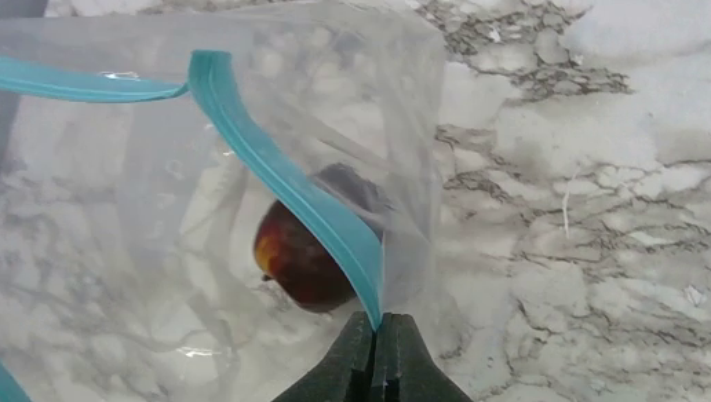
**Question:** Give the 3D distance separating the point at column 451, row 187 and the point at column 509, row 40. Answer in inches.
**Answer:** 3.8 inches

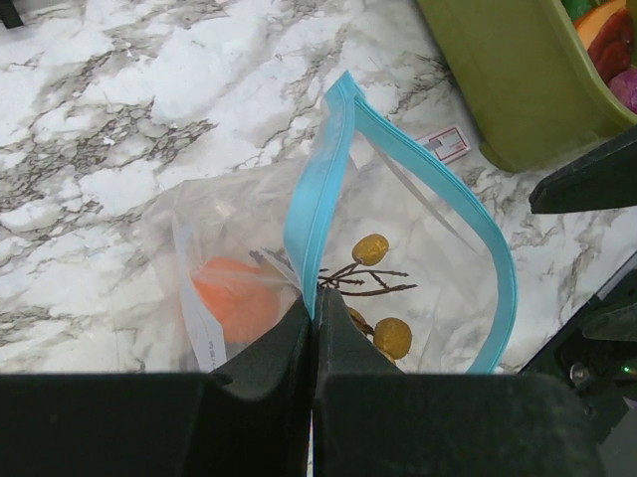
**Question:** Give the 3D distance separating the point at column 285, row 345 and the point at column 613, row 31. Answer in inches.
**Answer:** 23.2 inches

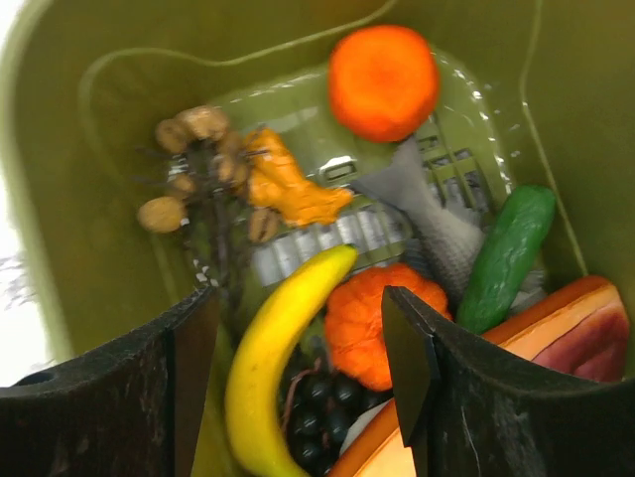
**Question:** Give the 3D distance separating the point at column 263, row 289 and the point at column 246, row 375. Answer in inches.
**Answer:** 2.5 inches

